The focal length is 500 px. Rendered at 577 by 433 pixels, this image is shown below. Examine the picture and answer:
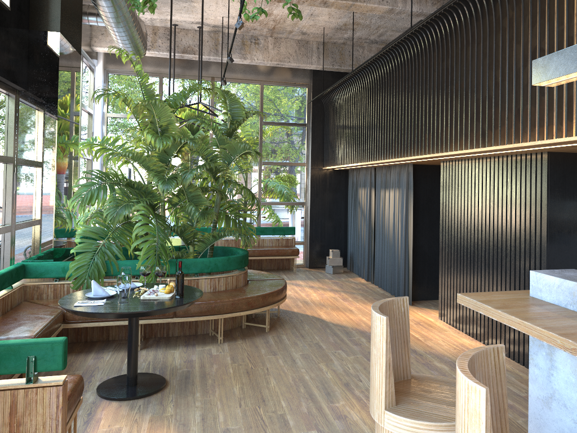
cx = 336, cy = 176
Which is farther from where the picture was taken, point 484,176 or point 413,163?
point 413,163

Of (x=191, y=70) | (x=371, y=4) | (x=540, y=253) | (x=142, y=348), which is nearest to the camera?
(x=540, y=253)

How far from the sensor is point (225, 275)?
5.76m

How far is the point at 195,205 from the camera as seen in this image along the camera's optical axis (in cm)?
615

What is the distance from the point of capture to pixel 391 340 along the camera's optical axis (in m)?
2.50

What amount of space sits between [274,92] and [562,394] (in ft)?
27.7

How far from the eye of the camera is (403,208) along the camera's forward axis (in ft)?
24.5

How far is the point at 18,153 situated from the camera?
17.1 feet

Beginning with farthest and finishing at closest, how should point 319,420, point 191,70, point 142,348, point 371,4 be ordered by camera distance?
point 191,70 > point 371,4 > point 142,348 > point 319,420

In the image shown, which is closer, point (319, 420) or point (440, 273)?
point (319, 420)

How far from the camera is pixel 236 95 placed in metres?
10.0

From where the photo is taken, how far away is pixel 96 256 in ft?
17.2

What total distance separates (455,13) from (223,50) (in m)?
5.27

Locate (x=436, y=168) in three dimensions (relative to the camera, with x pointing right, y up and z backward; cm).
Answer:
(152, 12, -754)

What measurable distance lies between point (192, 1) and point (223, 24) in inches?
43.3

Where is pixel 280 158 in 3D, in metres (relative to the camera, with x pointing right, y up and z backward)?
(-1.13, 0.38, -10.25)

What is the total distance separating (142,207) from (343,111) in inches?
177

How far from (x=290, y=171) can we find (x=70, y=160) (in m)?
4.90

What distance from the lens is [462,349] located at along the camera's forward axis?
522 centimetres

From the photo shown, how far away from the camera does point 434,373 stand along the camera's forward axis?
454 cm

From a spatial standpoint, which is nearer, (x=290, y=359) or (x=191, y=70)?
(x=290, y=359)

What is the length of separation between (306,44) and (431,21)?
451 cm

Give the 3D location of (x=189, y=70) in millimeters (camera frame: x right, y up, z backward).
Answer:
(-2854, 2046, -9688)
